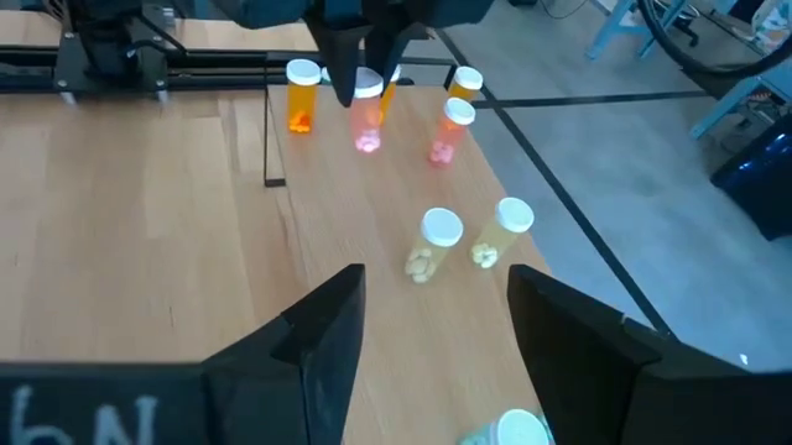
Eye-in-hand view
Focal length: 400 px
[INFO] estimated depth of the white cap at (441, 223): 25.7 cm
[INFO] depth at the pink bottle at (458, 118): 34.1 cm
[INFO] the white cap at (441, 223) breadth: 2.7 cm
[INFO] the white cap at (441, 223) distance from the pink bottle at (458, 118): 12.4 cm
